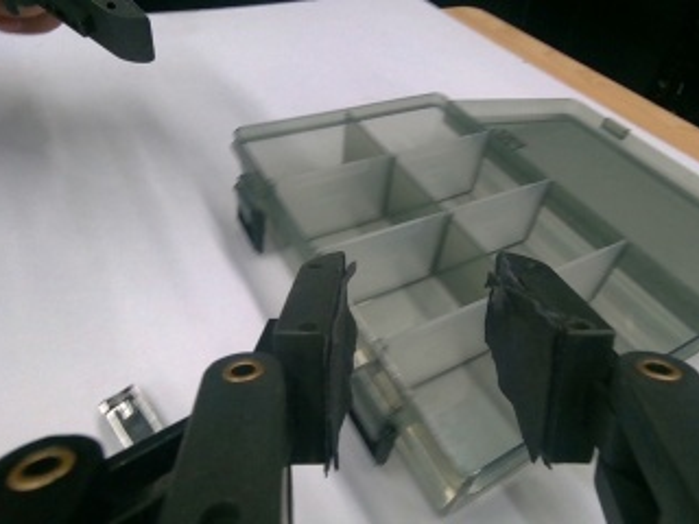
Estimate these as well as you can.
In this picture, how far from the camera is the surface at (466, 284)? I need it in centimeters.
21.3 cm from the camera.
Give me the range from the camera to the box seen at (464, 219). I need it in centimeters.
21.6 cm.
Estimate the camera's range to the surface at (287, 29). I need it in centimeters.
The depth is 44.8 cm.
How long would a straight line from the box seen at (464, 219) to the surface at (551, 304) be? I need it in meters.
It comes to 0.141 m.
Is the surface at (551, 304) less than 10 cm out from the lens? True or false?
True
